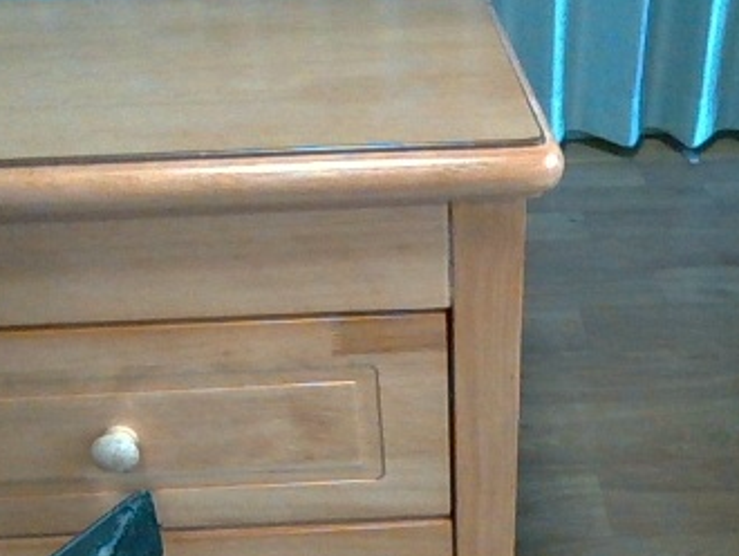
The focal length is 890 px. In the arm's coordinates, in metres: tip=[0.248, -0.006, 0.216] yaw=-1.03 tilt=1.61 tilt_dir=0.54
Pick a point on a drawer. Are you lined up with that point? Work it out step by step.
Drawer: pixel (307, 420)
Where the gripper would land if lowered straight down: below the picture
Gap right in the picture ~ -0.090 m
Gap up in the picture ~ 0.335 m
Picture right, in the arm's axes = (cos(yaw), sin(yaw)) = (cos(-1.03), sin(-1.03)) = (0.515, -0.857)
Picture up, in the arm's axes = (-sin(yaw), cos(yaw)) = (0.857, 0.515)
Move = gap right * picture right + gap up * picture up = -0.090 * (0.515, -0.857) + 0.335 * (0.857, 0.515) = (0.241, 0.250) m
Target = tip + move = (0.248, -0.006) + (0.241, 0.250) = (0.489, 0.244) m
Distance to move = sqrt(0.241**2 + 0.250**2) = 0.347 m
Lined up (within 0.02 m)? 0.347 >= 0.02, so no
